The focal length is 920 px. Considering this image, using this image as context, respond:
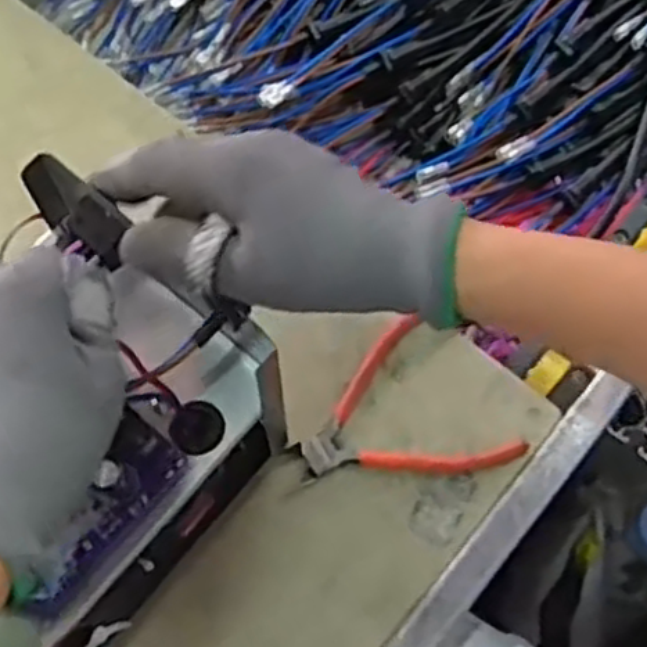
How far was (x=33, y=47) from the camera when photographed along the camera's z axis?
0.673m

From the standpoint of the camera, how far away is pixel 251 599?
1.746ft

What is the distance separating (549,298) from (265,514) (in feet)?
0.823

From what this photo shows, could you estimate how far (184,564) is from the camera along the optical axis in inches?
21.20

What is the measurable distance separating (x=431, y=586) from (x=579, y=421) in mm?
137

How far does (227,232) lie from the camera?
0.365m

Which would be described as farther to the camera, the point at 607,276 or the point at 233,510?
the point at 233,510

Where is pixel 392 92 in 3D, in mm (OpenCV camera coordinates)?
(53, -180, 707)

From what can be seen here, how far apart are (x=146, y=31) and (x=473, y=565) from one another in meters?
0.495

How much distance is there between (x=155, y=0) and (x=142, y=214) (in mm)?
401

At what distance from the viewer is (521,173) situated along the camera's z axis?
0.683 metres

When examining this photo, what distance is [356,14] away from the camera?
72.5 centimetres

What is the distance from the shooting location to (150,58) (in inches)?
29.30

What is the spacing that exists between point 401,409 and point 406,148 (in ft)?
0.799

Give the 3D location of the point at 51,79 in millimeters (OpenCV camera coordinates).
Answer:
(-200, -180, 664)

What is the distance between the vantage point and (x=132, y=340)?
498mm

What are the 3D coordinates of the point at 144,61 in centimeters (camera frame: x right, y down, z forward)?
(-14.7, -21.6, 74.4)

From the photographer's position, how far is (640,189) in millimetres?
675

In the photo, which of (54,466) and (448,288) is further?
(448,288)

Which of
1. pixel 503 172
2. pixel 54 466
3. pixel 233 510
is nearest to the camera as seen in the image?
pixel 54 466

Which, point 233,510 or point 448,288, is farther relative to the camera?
point 233,510

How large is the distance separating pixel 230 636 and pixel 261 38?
464mm

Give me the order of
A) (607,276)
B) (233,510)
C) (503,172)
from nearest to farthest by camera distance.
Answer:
1. (607,276)
2. (233,510)
3. (503,172)
